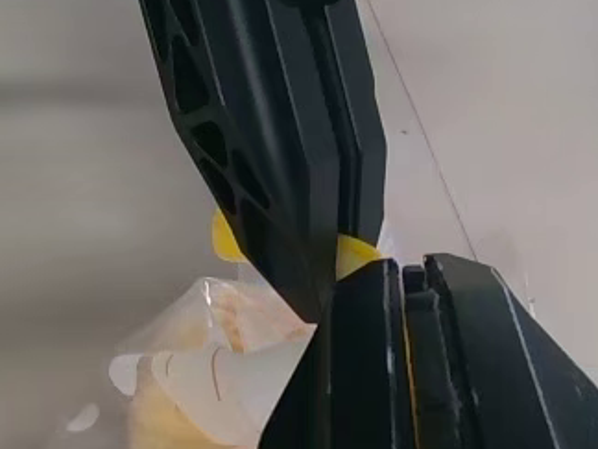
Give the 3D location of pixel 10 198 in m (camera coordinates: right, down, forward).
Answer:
(-0.074, -0.007, 0.192)

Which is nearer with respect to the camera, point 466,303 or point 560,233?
point 466,303

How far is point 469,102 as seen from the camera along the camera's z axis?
336mm

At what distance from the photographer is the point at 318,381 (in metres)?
0.07

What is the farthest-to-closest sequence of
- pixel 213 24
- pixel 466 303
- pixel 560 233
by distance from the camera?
pixel 560 233 → pixel 213 24 → pixel 466 303

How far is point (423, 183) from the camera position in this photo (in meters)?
0.29

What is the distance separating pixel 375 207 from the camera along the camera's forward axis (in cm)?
12.9

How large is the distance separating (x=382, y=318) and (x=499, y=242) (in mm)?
240

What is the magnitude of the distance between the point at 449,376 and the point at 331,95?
0.06 meters

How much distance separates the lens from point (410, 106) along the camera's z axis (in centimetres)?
31.2

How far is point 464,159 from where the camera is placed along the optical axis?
0.32 meters

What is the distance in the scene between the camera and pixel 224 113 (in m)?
0.11

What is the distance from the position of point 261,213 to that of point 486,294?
2.05 inches

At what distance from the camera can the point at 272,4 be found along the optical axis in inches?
4.45

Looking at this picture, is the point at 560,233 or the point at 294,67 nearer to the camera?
the point at 294,67

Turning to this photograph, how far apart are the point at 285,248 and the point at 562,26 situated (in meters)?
0.35

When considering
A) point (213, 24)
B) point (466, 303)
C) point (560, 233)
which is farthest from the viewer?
point (560, 233)

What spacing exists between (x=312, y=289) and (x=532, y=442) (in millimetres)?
66

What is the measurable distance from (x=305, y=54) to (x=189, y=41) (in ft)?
0.06

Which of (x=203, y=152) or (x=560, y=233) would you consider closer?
(x=203, y=152)

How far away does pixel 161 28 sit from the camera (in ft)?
0.39

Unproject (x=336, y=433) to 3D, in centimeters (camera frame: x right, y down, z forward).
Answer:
(0.3, 1.8, 6.4)

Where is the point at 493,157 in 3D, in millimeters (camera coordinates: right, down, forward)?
(89, -30, 327)
